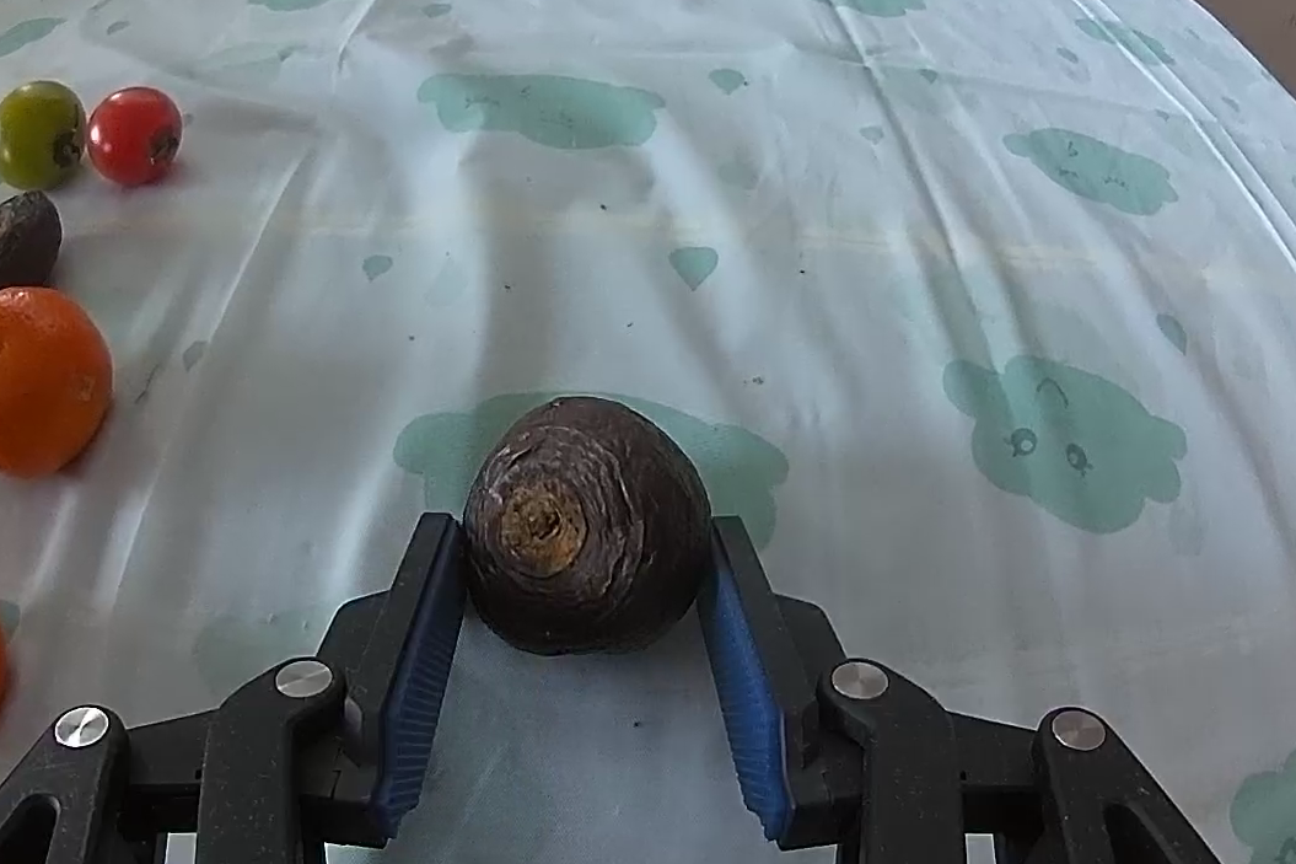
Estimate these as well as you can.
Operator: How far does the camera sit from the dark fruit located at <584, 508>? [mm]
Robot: 106 millimeters
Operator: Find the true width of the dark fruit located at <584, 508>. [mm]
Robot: 37 millimeters
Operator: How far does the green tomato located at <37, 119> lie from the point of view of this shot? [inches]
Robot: 7.4 inches
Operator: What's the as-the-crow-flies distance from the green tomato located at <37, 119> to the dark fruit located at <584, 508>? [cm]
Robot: 21.2 centimeters
